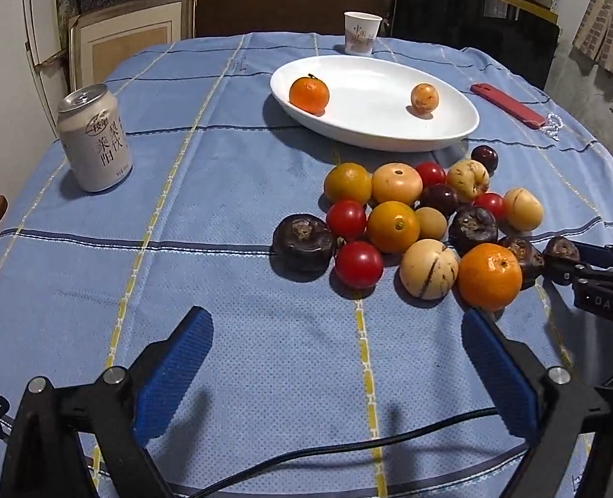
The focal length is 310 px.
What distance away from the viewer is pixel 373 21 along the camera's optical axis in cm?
44.5

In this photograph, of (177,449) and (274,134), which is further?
(274,134)

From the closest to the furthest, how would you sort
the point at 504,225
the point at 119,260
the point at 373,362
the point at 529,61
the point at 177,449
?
1. the point at 177,449
2. the point at 373,362
3. the point at 119,260
4. the point at 504,225
5. the point at 529,61

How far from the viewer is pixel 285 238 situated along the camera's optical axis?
20.2 cm

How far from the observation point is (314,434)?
0.476 feet

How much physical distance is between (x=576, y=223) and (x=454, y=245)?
7.30 inches

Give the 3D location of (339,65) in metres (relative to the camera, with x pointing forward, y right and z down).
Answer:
(0.400, 0.044, -0.267)

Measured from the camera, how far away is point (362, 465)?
0.436ft

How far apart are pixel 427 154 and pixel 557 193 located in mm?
176

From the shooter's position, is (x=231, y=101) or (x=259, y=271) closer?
(x=259, y=271)

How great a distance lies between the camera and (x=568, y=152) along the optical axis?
1.145ft

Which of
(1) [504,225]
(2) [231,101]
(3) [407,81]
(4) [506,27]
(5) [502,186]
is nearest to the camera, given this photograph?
(1) [504,225]

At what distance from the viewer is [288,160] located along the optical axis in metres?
0.286

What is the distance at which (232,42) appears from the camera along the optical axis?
54.2 centimetres

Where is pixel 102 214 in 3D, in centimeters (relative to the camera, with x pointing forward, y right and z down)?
(23.5, -18.2, -2.6)

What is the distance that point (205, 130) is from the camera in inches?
12.49

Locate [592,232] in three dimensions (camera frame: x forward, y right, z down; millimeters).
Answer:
(238, 311, -11)

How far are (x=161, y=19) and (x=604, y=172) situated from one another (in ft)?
4.937

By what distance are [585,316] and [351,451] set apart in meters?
0.218

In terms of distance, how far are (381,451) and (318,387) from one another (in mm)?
50

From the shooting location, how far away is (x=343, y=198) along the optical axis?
22.9cm

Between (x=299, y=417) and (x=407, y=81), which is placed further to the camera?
(x=407, y=81)

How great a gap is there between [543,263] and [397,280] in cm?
12.3
